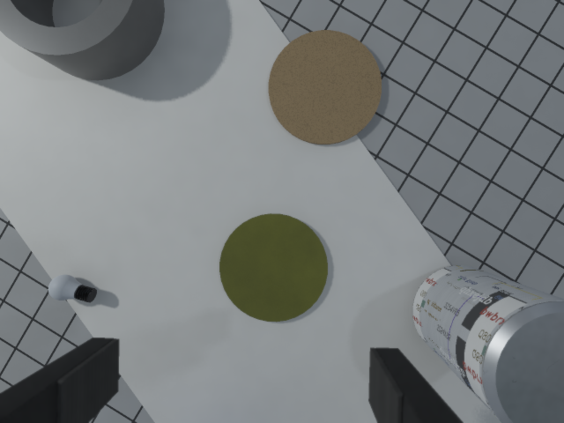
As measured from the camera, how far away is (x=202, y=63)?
0.917 feet

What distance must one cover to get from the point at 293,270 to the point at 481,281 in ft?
0.435

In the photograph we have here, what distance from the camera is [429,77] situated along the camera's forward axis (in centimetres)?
27.5

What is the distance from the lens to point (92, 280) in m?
0.286

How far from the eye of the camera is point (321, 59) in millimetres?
272

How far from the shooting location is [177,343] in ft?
0.935

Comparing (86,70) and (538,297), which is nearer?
(538,297)

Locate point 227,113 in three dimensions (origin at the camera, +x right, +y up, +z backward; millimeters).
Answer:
(-45, 81, -280)

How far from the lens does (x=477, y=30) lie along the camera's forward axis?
273mm

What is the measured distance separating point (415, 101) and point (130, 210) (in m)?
0.251

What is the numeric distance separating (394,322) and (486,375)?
109mm

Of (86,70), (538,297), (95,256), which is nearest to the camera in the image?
(538,297)

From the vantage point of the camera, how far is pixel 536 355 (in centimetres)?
16.7

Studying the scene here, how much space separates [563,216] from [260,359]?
0.273 m

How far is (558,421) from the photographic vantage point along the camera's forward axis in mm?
167

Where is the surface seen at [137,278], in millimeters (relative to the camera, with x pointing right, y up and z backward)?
(-121, -57, -285)

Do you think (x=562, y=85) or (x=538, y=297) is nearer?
(x=538, y=297)

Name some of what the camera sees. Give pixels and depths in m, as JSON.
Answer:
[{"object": "bulb", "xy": [70, 289], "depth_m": 0.270}, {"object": "can", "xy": [496, 340], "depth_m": 0.170}, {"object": "coaster", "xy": [273, 267], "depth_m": 0.277}]
